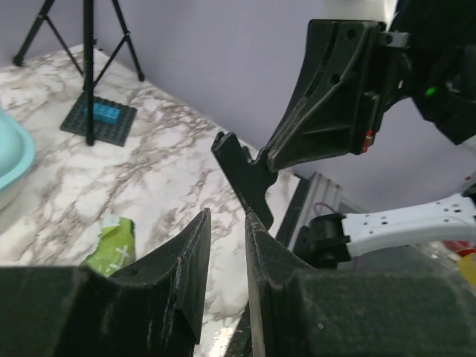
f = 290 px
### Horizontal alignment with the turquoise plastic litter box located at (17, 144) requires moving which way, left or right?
left

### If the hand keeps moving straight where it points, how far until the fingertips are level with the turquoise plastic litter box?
23.1 cm

